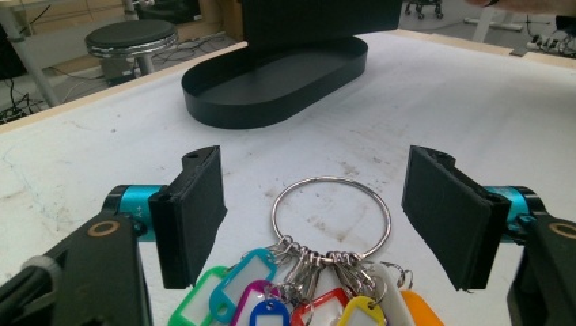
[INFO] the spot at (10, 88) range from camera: 178.5cm
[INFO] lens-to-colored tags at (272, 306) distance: 15.4cm
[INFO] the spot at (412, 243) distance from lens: 20.4cm
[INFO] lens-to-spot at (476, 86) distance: 39.4cm
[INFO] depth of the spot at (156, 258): 19.9cm
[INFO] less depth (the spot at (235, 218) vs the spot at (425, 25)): the spot at (235, 218)
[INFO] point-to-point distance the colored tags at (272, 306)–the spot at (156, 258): 9.3cm
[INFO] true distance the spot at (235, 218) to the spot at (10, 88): 232.6cm
